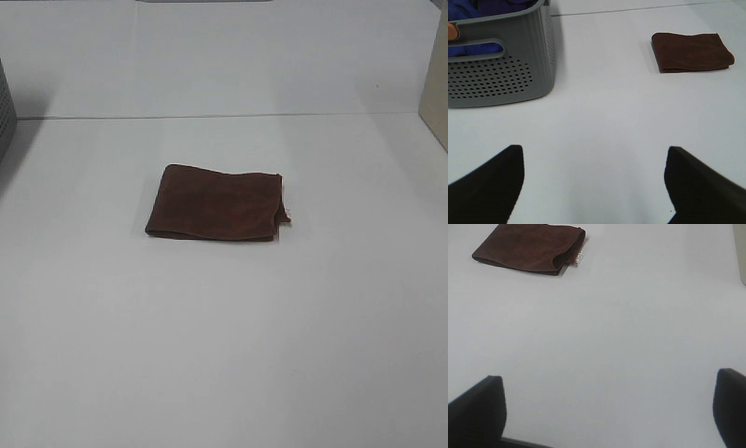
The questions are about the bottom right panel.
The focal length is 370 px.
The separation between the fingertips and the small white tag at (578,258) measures 33 cm.
